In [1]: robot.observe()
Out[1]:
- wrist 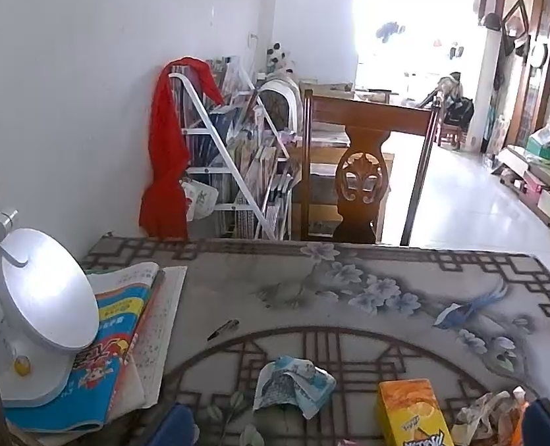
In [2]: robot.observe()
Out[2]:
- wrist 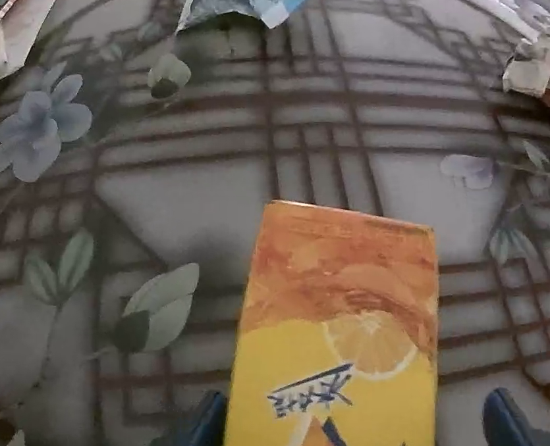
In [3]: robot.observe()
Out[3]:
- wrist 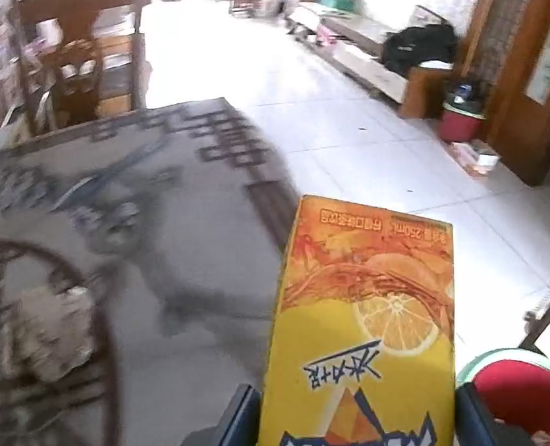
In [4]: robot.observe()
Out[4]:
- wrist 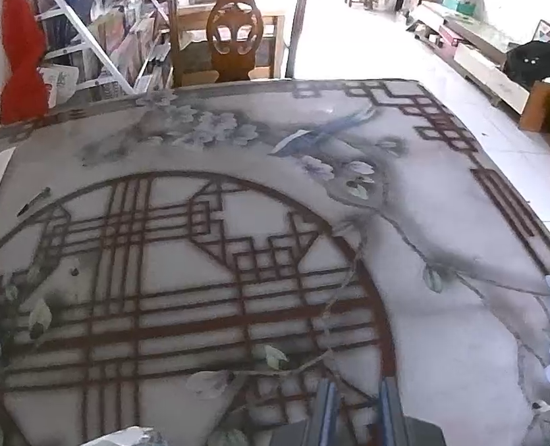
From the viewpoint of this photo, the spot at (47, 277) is 34.5 centimetres away.
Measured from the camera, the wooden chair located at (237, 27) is 107.3 centimetres away.
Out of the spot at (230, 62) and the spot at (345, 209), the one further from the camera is the spot at (230, 62).
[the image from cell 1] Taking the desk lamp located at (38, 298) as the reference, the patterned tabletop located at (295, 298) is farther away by 20.0 centimetres.
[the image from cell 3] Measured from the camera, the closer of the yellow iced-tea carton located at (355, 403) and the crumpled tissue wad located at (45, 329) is the yellow iced-tea carton.
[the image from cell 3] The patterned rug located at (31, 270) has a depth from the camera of 37.8 centimetres.
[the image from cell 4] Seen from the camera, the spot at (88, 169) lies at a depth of 47.2 centimetres.
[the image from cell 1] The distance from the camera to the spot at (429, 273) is 65.1 centimetres.
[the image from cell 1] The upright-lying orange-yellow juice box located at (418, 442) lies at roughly 31.2 centimetres from the camera.
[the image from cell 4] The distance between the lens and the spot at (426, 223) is 39.2 centimetres.
